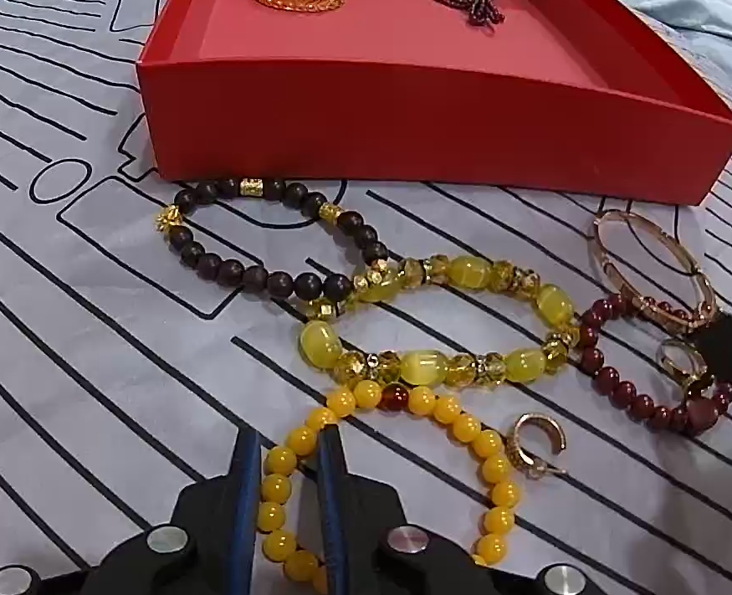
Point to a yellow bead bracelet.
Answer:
(497, 469)

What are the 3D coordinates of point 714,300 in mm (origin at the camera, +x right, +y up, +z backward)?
(146, -1, -179)

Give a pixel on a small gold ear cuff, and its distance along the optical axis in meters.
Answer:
(535, 443), 0.137 meters

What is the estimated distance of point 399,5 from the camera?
11.53 inches

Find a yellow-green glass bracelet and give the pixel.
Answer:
(552,302)

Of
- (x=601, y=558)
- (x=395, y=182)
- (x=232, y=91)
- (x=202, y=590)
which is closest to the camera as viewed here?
(x=202, y=590)

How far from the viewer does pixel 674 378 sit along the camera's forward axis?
156 millimetres

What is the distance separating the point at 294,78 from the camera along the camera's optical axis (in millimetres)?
144

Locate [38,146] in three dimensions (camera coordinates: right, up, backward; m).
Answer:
(-0.137, 0.067, -0.181)

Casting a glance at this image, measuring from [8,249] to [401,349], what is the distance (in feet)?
0.453

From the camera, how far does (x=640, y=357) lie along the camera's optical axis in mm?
160

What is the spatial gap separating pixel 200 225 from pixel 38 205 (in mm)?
66

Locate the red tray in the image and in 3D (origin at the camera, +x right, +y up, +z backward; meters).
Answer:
(420, 131), at (0.019, 0.055, -0.167)

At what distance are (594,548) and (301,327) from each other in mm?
107

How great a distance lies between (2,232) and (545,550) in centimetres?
20.4

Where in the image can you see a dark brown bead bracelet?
[271, 243]

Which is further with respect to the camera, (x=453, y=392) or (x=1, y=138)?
(x=1, y=138)

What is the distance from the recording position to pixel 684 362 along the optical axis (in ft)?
0.528

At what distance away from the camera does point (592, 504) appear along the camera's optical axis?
0.128 metres

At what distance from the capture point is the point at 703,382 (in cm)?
15.1

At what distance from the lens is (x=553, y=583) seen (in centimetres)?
6.7
